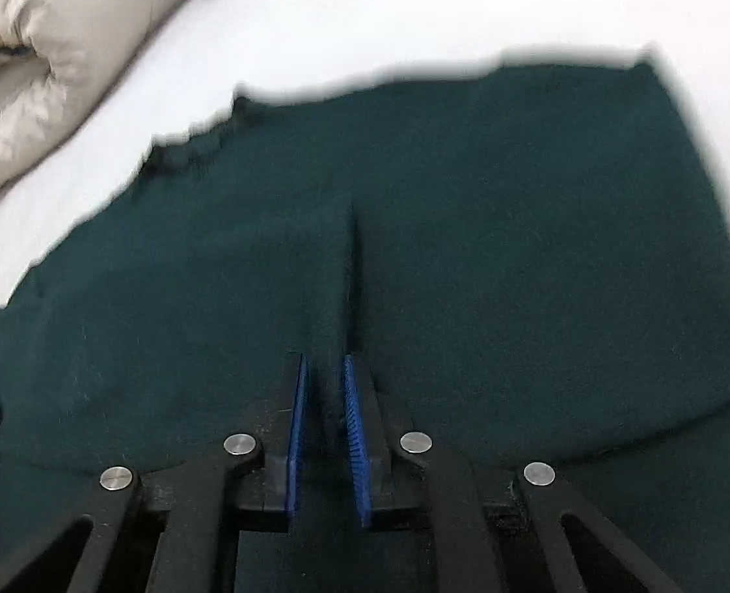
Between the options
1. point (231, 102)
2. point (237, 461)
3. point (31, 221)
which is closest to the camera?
point (237, 461)

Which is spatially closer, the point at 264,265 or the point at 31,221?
the point at 264,265

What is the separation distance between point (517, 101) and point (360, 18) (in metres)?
0.19

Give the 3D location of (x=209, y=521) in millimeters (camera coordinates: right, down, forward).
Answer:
(-25, 38, 55)

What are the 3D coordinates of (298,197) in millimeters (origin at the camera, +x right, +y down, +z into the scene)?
(-35, -52, 203)

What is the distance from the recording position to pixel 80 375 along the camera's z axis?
0.664ft

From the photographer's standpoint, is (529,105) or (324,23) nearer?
(529,105)

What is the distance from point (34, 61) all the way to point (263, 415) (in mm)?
745

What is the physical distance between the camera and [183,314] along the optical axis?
192 mm

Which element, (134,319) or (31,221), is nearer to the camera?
(134,319)

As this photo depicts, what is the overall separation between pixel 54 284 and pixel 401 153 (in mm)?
311

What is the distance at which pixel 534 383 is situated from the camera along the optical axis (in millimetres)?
123

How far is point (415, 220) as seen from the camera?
0.17 meters

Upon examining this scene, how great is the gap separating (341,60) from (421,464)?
0.28 metres

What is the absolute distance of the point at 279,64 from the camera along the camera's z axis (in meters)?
0.30

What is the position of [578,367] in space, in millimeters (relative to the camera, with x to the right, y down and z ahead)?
(73, 25, 119)

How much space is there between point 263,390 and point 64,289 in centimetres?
22.2

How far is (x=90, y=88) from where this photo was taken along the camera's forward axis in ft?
1.42

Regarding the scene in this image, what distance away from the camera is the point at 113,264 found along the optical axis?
23.8 cm

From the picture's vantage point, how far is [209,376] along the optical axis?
0.557 feet

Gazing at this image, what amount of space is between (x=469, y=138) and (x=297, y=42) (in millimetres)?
225

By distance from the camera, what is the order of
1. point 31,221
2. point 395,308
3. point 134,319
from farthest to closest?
point 31,221 > point 134,319 > point 395,308

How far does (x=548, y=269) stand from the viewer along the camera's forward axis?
13.8 centimetres
